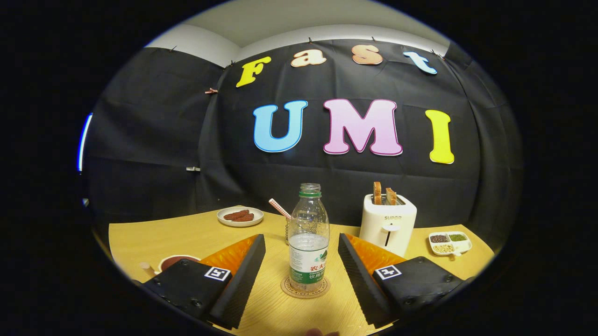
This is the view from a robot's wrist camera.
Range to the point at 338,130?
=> 66.1 centimeters.
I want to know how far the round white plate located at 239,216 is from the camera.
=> Approximately 56.9 centimeters.
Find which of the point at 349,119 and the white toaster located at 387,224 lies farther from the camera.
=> That would be the point at 349,119.
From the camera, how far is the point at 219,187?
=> Around 95.7 centimeters.
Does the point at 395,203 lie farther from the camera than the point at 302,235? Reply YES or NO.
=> YES
